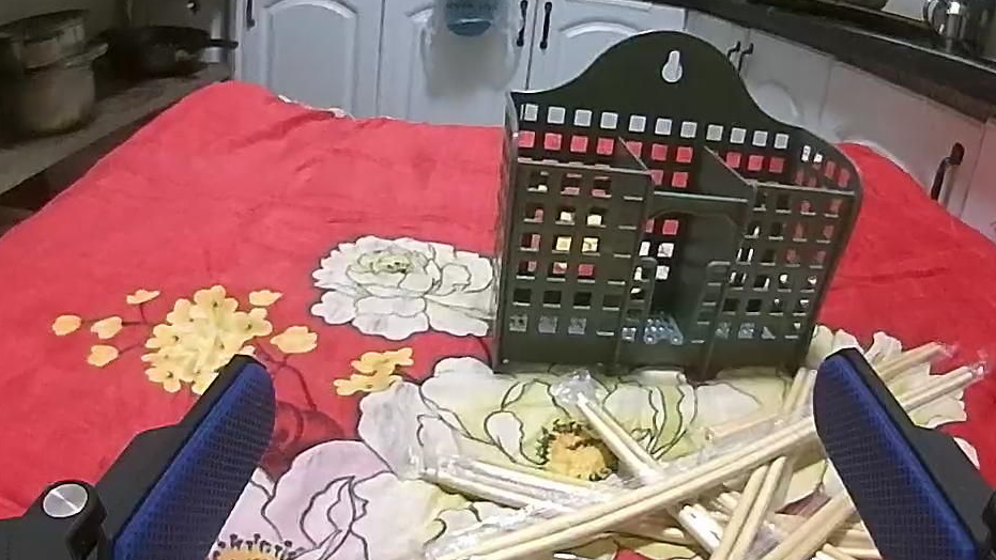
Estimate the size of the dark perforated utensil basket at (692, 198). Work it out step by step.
True size ~ 17.4 cm
Edge pixels: (671, 366), (689, 35)
Size in pixels = sqrt((689 - 671)**2 + (366 - 35)**2) = 331 px
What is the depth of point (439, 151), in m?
0.60
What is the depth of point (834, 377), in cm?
10.1
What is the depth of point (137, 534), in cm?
6.0
